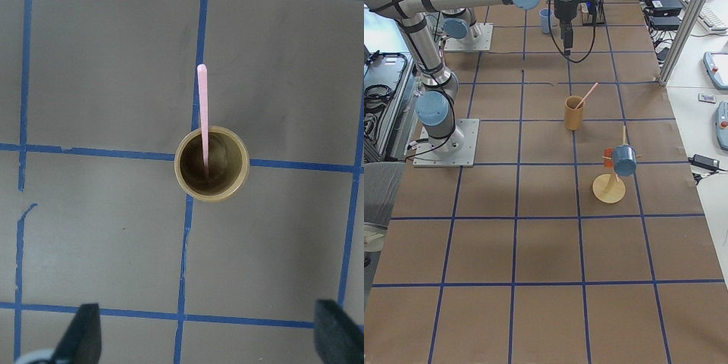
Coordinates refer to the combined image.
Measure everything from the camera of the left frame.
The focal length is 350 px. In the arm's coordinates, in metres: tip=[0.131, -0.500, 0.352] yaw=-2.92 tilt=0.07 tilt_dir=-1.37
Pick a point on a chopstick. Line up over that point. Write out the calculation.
Chopstick: at (204, 114)
Spot straight below the gripper: (187, 213)
Error right in the picture ≈ 0.015 m
Error up in the picture ≈ 0.116 m
Picture right, in the arm's axes = (cos(yaw), sin(yaw)) = (cos(-2.92), sin(-2.92)) = (-0.976, -0.220)
Picture up, in the arm's axes = (-sin(yaw), cos(yaw)) = (0.220, -0.976)
Move = error right × picture right + error up × picture up = 0.015 × (-0.976, -0.220) + 0.116 × (0.220, -0.976) = (0.011, -0.117) m
Target = tip + move = (0.131, -0.500) + (0.011, -0.117) = (0.142, -0.617) m
Distance to move = √(0.011² + (-0.117)²) = 0.118 m
Lined up before the move (within 0.02 m)? 0.118 ≥ 0.02, so no
